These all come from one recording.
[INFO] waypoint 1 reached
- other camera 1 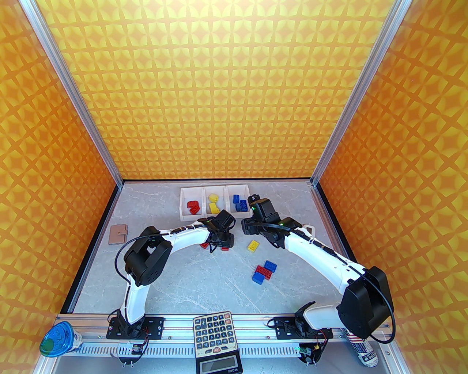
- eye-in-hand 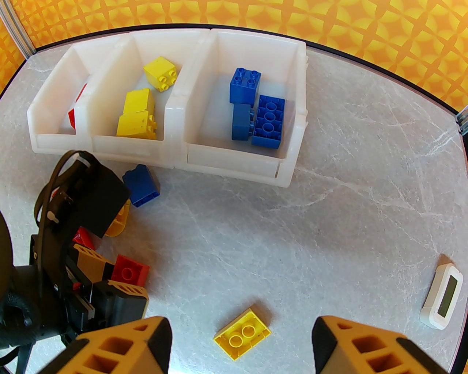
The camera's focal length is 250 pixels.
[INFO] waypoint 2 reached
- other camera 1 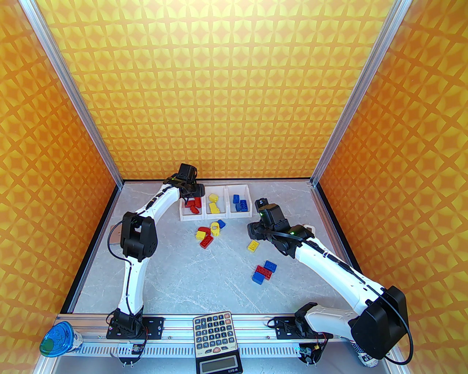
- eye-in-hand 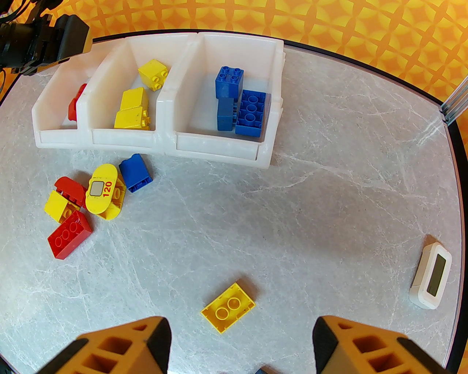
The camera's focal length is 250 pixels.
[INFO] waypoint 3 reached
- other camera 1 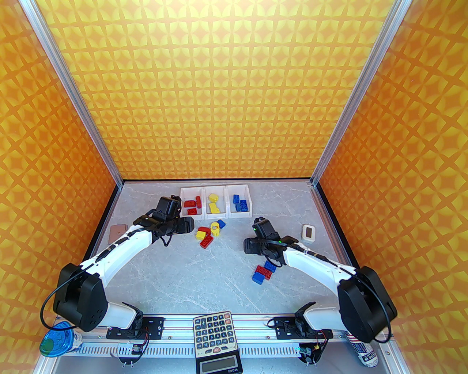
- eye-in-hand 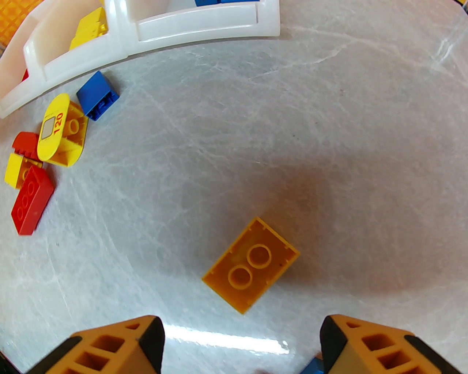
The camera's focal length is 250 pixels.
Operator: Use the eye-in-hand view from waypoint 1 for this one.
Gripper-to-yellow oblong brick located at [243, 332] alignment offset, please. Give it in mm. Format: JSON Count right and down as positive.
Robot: {"right_mm": 5, "down_mm": 121}
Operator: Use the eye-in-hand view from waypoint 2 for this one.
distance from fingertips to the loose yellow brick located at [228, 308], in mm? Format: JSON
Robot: {"value_mm": 150}
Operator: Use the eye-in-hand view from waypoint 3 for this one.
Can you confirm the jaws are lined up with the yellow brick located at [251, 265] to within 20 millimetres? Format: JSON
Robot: {"value": true}
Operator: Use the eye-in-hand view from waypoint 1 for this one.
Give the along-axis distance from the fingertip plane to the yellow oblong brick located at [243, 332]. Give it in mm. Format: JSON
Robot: {"value_mm": 70}
